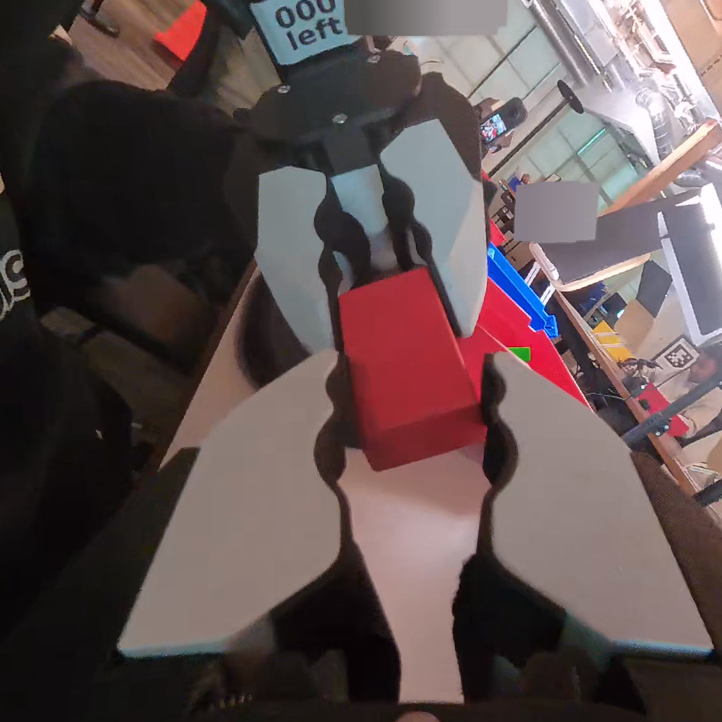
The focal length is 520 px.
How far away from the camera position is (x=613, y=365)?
2.761 m

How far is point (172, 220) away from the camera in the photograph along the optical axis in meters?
0.339

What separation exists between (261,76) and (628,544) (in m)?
1.063

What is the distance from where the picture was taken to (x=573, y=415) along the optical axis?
0.098 m

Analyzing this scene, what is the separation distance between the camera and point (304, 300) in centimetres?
16.5

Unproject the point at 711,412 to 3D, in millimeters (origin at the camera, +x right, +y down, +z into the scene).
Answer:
(2350, 339, 3164)

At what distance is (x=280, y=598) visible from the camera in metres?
0.068

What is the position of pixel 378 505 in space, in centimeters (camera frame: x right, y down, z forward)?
(1.6, 10.1, 35.4)

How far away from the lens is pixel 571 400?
10.2cm

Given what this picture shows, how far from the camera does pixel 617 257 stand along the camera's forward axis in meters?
1.208

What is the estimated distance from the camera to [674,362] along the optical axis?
11.585ft

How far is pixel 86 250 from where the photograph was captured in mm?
354

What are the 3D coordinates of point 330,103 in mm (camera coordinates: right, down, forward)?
(-9, -103, 216)
